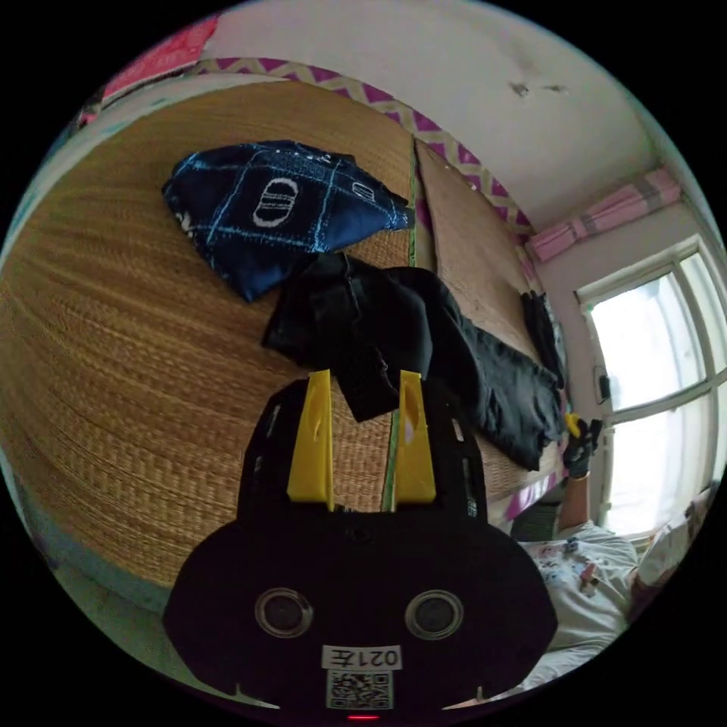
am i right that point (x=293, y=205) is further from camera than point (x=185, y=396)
yes
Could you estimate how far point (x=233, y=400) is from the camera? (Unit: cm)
approximately 17.5 cm
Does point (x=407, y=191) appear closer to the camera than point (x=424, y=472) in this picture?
no
